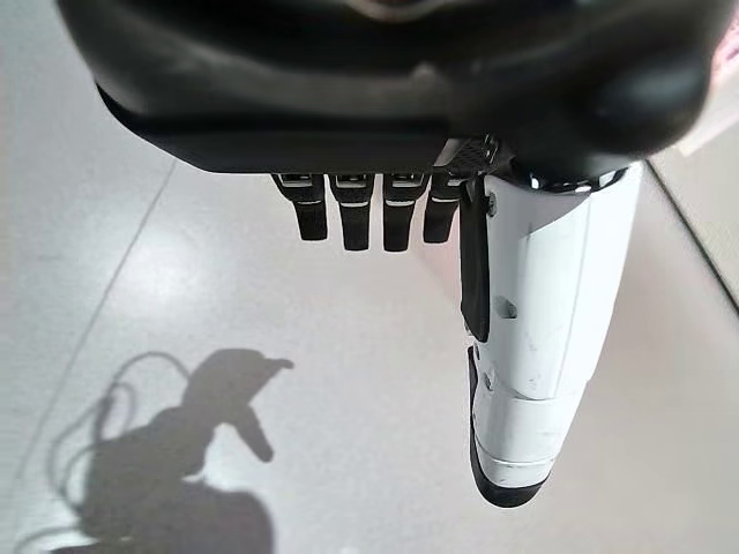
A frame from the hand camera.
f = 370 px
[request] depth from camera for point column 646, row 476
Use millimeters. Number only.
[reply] 803
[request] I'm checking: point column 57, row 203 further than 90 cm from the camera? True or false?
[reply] False
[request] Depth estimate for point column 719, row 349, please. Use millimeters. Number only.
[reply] 1145
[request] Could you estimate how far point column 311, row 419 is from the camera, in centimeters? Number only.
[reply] 56.2
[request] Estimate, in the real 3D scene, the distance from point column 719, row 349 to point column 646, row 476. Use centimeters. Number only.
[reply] 61.7
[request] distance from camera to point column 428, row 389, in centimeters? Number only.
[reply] 66.4
